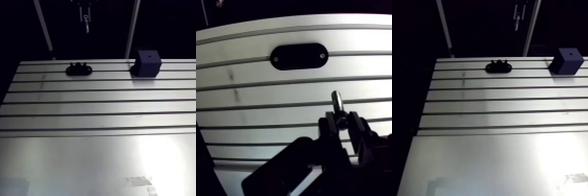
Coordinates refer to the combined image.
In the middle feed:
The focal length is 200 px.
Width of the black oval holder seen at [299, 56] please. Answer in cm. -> 4.5
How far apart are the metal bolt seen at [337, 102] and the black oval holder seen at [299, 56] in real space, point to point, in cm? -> 18.0
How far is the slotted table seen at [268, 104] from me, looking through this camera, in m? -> 0.411
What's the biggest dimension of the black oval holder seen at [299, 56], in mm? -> 105
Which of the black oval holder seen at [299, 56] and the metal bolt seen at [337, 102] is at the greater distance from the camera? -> black oval holder
